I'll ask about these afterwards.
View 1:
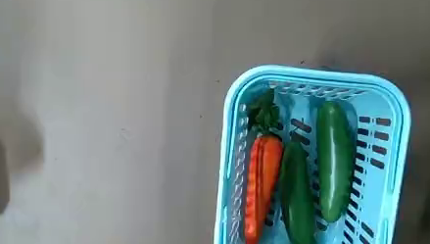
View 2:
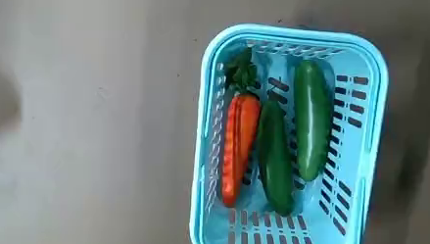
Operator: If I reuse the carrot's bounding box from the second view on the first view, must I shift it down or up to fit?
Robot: down
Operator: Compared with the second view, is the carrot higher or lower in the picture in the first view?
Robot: lower
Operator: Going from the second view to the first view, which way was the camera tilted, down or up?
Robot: up
